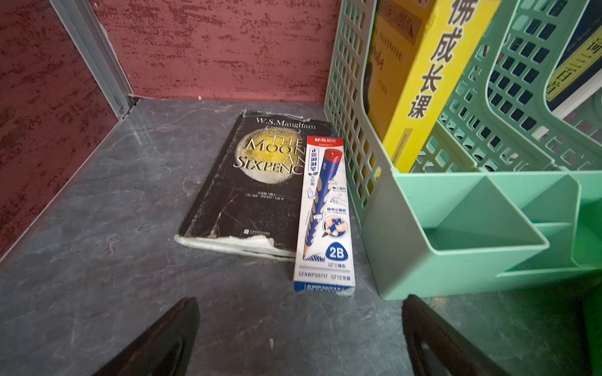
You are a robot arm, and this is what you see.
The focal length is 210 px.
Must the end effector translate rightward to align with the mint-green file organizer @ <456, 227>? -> Yep.
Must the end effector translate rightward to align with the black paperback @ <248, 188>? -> Nope.
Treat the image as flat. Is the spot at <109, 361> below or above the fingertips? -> Below.
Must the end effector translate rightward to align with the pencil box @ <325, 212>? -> Yep.
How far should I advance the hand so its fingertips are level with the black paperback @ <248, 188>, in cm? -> About 15.3 centimeters.
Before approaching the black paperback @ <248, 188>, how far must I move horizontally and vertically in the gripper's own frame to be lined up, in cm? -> 5.8 centimeters left, then 2.4 centimeters down.
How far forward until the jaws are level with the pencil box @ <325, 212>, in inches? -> About 4.3 inches.
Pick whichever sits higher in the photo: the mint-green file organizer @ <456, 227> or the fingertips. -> The mint-green file organizer @ <456, 227>.
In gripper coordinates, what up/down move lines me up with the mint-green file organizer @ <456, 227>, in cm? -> 3.6 centimeters down.
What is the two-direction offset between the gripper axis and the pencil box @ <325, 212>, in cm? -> 2.6 centimeters right, then 2.5 centimeters down.
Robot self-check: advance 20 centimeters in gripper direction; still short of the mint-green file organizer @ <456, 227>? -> Nope.
